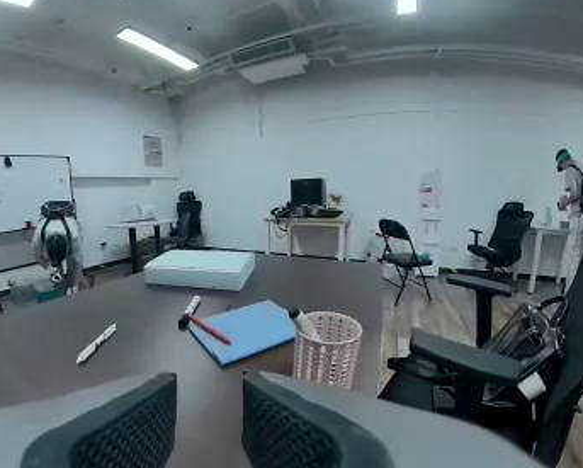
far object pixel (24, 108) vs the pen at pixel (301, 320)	Pixel (24, 108)
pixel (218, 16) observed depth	2.8 m
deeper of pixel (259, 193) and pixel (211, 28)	Pixel (259, 193)
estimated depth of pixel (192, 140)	4.5 m
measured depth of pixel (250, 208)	4.3 m
